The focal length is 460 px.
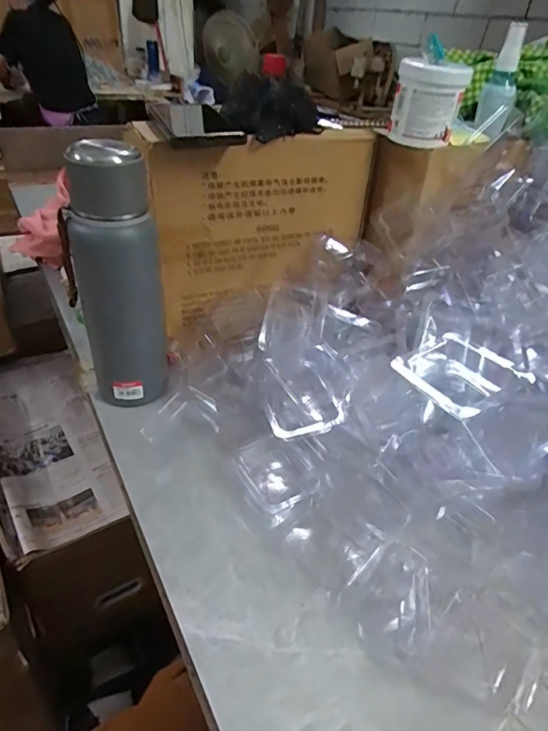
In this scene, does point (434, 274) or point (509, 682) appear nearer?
point (509, 682)

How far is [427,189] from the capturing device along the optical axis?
56.1cm

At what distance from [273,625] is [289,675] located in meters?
0.035

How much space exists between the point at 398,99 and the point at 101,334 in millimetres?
438

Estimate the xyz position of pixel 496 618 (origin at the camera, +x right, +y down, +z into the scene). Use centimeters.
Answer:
(18.2, 20.7, 37.6)

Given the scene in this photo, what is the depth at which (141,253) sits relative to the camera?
1.546ft

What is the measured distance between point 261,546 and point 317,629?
8.3 cm

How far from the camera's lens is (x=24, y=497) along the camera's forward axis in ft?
2.841

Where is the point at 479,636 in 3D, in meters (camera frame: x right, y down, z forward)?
(0.162, 0.214, 0.363)

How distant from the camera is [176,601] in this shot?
0.376 m

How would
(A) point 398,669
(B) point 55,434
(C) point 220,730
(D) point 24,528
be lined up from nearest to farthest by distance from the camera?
1. (C) point 220,730
2. (A) point 398,669
3. (D) point 24,528
4. (B) point 55,434

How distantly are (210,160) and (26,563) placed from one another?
67.3cm

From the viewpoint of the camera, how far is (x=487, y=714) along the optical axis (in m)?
0.323

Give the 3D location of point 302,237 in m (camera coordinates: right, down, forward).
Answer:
(0.038, -0.170, 0.611)

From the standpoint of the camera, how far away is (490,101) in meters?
0.570

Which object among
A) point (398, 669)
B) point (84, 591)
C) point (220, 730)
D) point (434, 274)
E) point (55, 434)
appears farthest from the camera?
point (55, 434)

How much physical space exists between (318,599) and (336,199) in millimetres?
466

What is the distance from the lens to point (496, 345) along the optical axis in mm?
470

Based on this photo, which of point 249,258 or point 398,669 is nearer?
point 398,669

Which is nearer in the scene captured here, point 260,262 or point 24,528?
point 260,262

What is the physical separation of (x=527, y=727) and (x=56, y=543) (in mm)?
705

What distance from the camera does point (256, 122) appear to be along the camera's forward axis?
1.664 ft

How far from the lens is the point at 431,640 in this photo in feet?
1.171
